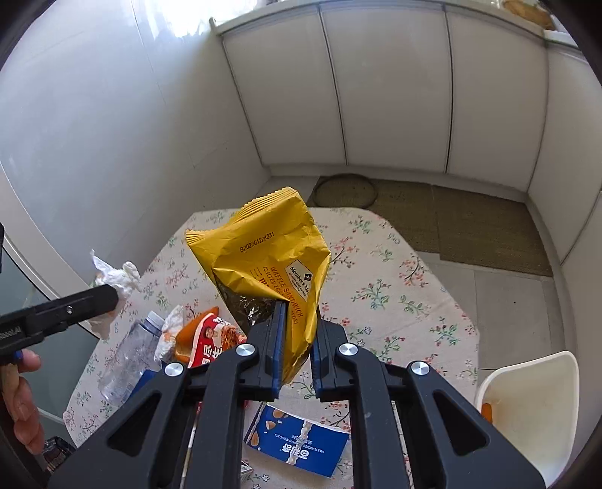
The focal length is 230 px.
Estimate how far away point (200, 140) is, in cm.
68.4
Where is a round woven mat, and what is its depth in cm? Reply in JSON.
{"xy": [344, 190], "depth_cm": 90.1}
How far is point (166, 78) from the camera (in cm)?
47.9
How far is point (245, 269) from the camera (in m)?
0.123
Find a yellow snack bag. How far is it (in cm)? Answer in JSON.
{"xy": [263, 256], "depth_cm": 12.4}
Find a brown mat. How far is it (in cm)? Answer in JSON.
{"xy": [470, 226], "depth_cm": 63.8}
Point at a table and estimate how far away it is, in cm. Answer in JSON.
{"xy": [395, 301], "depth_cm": 28.3}
